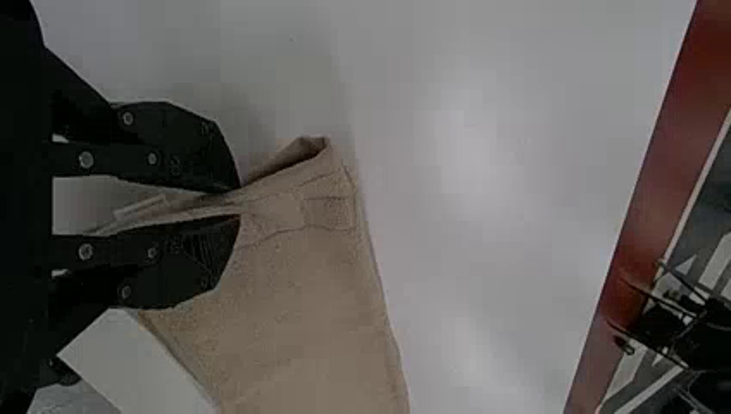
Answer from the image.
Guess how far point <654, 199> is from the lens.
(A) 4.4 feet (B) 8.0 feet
B
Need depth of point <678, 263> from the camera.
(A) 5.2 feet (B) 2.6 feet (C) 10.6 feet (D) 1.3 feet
C
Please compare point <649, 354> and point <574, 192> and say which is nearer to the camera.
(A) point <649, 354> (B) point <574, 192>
B
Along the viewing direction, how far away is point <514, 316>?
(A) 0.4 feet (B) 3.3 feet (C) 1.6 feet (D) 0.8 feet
C
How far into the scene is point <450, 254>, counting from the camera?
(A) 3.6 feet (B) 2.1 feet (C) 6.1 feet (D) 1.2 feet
D
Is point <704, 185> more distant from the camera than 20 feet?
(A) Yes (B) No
B
